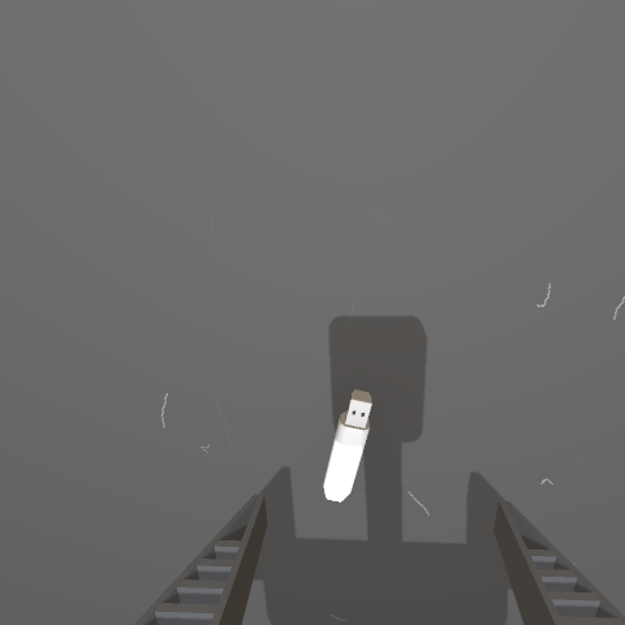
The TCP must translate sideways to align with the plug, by 0.5 inches left.
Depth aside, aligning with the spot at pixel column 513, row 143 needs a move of 1.5 inches right and 4.5 inches up.
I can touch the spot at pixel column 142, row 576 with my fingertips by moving 4.8 inches left, 3.6 inches down and 1.5 inches forward.
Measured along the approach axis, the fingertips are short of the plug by 1.0 inches.
